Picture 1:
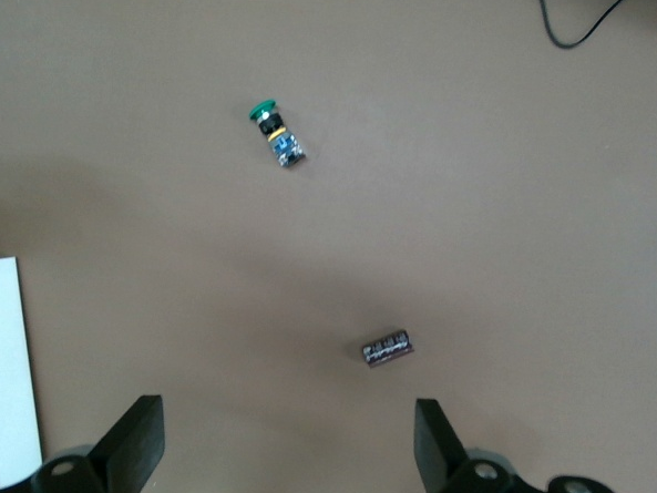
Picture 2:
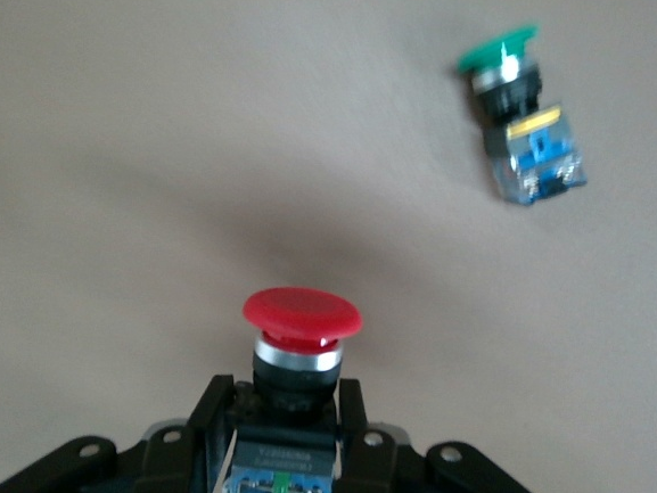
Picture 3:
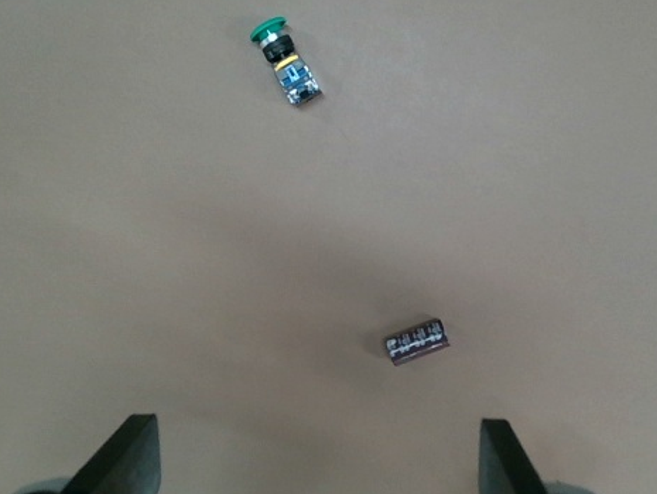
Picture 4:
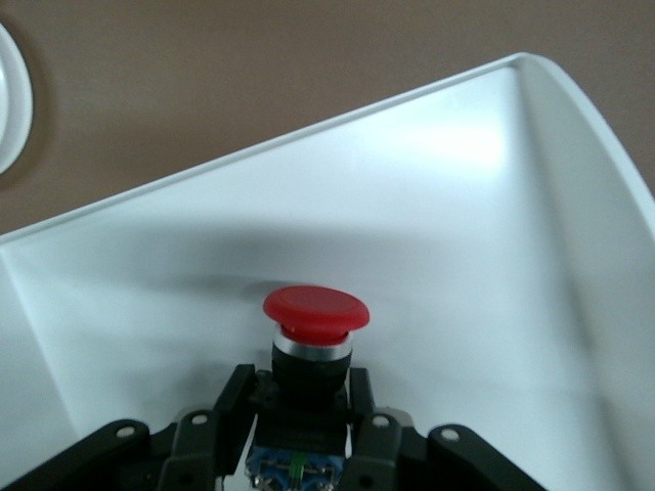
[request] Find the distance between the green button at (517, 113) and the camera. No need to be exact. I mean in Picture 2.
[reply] 21cm
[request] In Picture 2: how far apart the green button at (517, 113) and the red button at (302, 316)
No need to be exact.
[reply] 15cm
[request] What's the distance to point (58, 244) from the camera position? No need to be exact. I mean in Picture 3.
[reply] 59cm
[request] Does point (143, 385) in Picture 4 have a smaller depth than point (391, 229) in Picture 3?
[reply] Yes
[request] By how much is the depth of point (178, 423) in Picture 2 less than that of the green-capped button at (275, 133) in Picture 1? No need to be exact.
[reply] 39cm
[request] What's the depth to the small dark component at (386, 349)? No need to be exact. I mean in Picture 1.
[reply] 55cm
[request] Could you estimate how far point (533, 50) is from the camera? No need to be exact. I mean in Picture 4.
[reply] 29cm
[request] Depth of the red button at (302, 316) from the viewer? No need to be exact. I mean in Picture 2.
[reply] 14cm
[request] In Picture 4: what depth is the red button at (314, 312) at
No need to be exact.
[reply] 14cm
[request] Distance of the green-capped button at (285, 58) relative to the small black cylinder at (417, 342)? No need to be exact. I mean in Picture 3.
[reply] 31cm
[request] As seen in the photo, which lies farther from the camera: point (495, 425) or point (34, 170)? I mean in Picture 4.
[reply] Point (34, 170)
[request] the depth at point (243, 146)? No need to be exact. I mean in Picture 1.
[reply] 55cm
